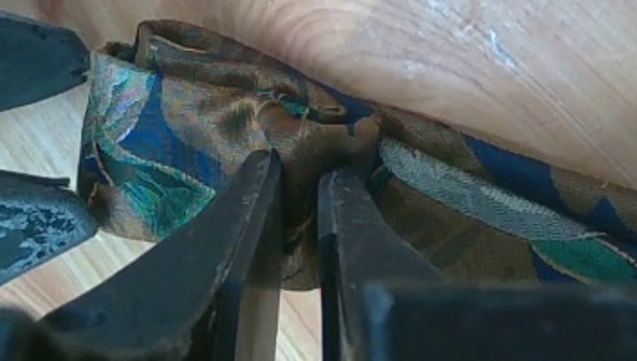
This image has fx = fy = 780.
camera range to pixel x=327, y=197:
0.123 metres
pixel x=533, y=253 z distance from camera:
0.136 metres
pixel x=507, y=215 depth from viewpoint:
0.136 metres
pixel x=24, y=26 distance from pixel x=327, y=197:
0.104 metres
